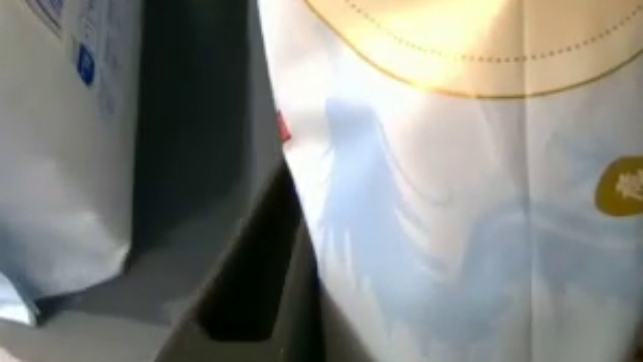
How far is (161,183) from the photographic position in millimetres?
234

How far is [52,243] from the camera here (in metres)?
0.188

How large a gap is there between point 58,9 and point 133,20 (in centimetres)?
6.0

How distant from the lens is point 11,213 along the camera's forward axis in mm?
170

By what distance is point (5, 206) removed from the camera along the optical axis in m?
0.167

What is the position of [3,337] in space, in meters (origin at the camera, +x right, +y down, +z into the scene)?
(-0.087, 0.043, 0.213)

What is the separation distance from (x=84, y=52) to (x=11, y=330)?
0.087 m

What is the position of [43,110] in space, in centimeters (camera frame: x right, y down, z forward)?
(-5.7, -1.5, 15.8)

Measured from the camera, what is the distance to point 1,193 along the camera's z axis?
6.39 inches

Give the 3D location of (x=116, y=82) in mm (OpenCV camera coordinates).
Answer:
(-54, -27, 200)

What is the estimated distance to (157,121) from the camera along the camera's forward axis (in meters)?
0.246

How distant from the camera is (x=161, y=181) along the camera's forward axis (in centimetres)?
23.4

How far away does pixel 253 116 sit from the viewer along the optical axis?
9.47 inches

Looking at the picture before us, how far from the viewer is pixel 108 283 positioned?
0.217 m

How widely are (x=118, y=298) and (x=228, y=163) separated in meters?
0.052
